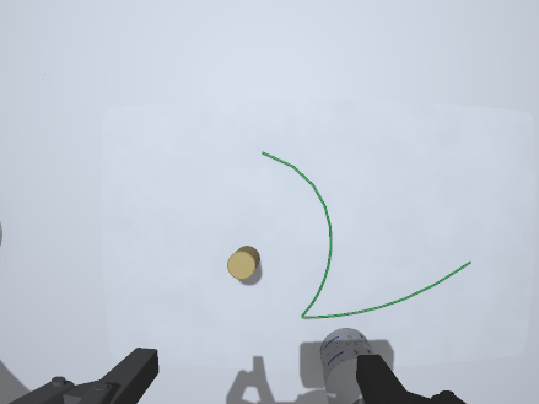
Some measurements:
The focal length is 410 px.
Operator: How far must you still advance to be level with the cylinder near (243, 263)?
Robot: 28.5 centimetres
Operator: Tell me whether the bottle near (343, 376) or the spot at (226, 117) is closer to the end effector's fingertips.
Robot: the bottle near (343, 376)
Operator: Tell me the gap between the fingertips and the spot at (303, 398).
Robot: 39.5 centimetres
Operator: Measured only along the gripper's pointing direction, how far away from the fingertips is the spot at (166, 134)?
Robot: 34.8 centimetres
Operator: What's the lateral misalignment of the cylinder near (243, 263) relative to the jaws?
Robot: left 3.4 centimetres
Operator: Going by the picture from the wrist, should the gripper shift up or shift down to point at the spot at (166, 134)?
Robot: up
